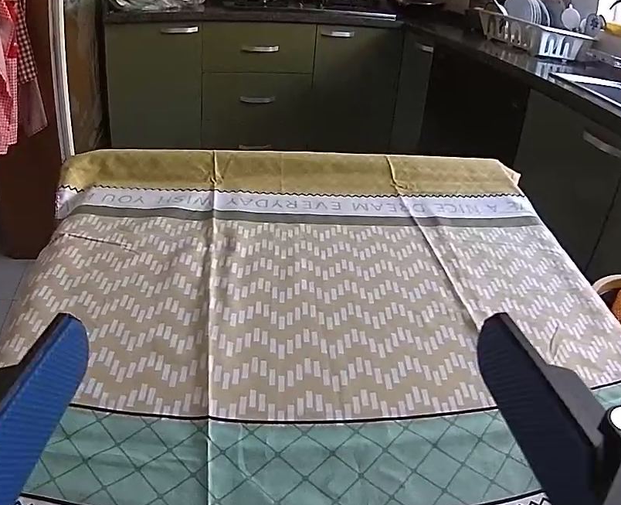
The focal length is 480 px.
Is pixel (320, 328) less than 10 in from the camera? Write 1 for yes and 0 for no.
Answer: 0
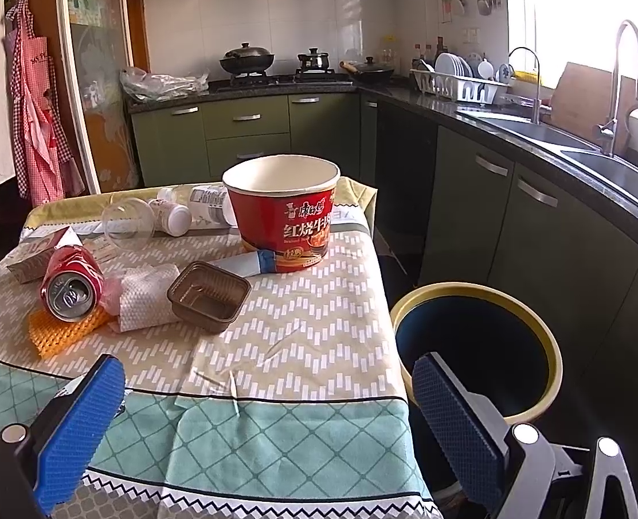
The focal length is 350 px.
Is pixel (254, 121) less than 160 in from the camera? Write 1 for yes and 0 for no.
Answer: 1
